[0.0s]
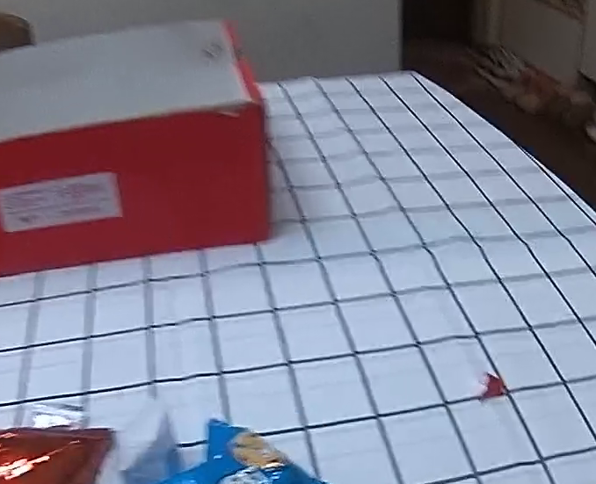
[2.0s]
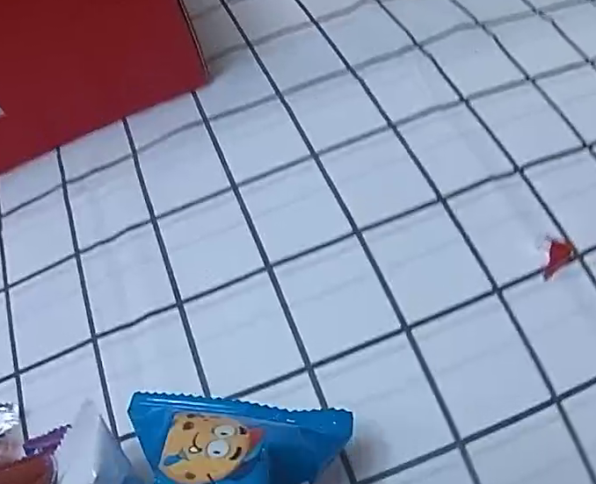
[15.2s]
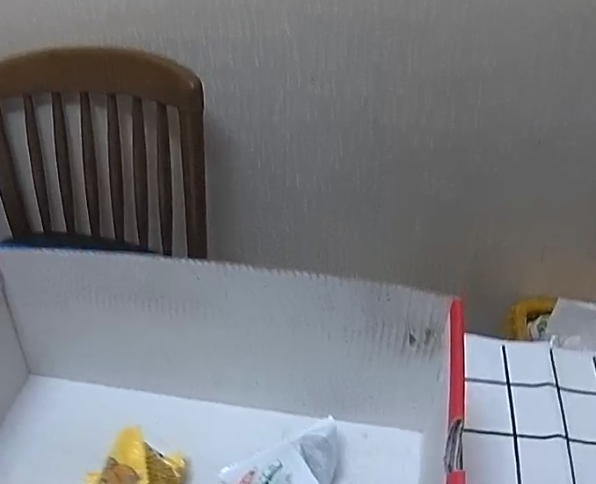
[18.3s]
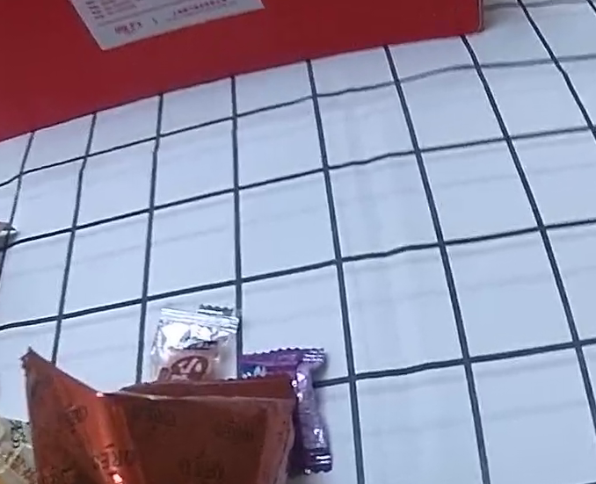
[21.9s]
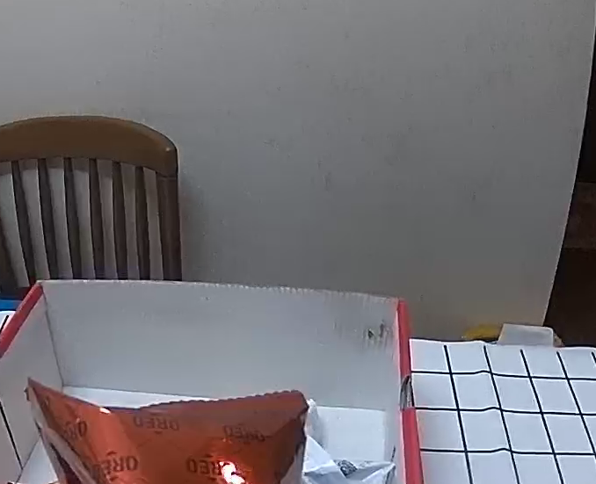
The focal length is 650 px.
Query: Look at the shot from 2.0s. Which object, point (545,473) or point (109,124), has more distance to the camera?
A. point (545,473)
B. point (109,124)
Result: B
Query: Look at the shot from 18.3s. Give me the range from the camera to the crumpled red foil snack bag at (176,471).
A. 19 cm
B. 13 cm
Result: B
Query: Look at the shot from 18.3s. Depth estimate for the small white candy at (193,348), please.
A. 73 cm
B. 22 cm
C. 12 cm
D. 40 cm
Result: B
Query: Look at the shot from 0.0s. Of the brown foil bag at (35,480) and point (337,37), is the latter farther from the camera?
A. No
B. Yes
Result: B
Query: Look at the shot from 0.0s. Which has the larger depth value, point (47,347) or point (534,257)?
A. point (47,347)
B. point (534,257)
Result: B
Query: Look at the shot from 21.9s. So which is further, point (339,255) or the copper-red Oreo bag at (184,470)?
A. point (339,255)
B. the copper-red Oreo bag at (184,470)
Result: A
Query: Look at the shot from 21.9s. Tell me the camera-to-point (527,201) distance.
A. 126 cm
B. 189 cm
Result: A
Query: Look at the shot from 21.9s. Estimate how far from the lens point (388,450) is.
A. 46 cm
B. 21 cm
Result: A
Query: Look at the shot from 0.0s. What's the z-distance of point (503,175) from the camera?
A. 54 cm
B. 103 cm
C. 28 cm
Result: A
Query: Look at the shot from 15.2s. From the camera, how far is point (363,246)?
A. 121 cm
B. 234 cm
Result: A
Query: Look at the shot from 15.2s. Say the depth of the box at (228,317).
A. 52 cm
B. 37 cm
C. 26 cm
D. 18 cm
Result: B
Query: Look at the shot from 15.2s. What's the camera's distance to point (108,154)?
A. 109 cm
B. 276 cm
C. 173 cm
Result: A
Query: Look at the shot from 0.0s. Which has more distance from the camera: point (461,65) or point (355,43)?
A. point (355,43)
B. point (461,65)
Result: B
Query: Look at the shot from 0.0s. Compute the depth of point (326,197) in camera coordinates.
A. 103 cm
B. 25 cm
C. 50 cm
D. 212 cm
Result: C
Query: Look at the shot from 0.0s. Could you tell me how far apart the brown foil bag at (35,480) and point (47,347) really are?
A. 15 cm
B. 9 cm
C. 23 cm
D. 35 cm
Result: A
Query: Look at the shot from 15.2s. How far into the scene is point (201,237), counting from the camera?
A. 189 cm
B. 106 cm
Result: B
